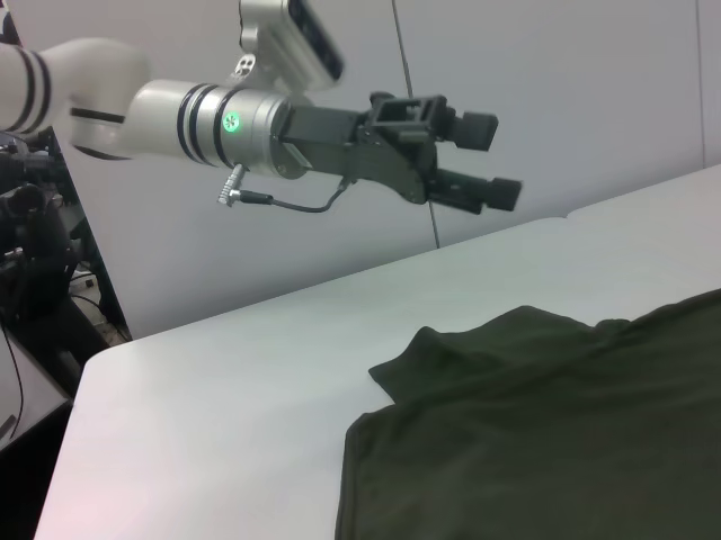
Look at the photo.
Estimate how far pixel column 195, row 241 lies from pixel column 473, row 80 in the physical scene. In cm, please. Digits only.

38.7

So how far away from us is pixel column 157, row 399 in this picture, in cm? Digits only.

64.8

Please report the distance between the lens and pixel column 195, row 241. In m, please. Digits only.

0.822

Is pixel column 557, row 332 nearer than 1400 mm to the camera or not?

yes

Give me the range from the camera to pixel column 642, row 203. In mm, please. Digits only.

863

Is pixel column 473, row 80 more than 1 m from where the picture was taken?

no

